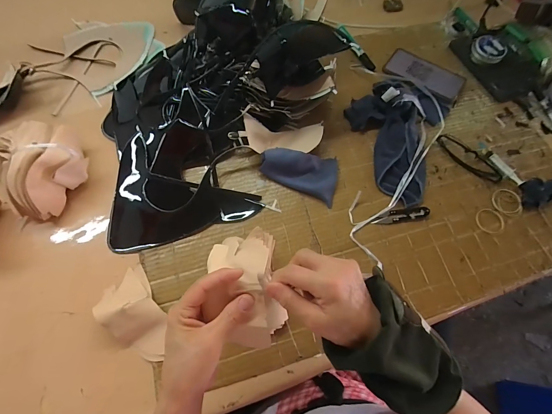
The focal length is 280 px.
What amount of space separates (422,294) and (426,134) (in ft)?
1.02

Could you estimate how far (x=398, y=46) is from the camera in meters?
0.64

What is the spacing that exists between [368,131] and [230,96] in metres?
0.28

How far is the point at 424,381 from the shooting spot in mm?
271

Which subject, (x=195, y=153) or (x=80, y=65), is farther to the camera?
(x=80, y=65)

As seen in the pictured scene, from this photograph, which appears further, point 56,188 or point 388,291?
point 56,188

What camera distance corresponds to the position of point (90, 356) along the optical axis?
41.7 cm

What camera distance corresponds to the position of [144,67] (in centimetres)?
57.9

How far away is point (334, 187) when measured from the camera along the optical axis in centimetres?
51.3

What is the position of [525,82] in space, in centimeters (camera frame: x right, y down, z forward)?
(52.8, -26.5, 59.9)

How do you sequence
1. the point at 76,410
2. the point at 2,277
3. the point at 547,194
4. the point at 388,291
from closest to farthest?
the point at 388,291 → the point at 76,410 → the point at 2,277 → the point at 547,194

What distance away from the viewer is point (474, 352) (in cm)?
120.6

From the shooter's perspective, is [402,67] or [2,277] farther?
[402,67]

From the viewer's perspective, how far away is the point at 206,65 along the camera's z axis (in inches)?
20.84

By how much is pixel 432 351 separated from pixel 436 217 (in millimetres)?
287

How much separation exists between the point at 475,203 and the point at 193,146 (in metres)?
0.52

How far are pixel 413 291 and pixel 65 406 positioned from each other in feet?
1.77

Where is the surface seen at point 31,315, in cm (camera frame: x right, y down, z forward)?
(-37.0, 16.4, 42.8)

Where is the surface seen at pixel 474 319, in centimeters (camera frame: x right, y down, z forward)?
(85.1, 48.5, 121.4)

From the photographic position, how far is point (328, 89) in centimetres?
46.8

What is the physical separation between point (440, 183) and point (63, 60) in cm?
81.4

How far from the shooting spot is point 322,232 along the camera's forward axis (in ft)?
1.61

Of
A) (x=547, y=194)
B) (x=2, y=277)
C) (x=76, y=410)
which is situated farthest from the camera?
(x=547, y=194)
